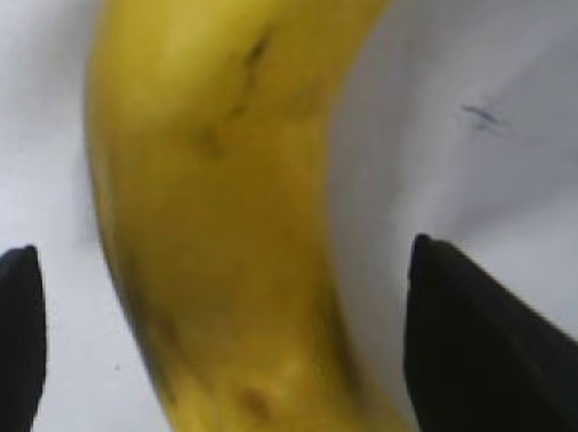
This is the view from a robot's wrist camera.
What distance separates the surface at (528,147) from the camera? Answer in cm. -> 13.5 cm.
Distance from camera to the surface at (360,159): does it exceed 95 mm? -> Yes
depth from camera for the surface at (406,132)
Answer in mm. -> Roughly 133 mm from the viewpoint.
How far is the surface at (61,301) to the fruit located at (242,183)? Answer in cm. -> Somewhere around 7.2 cm.
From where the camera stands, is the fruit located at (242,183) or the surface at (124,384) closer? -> The closer one is the fruit located at (242,183).
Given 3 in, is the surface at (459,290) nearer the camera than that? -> No
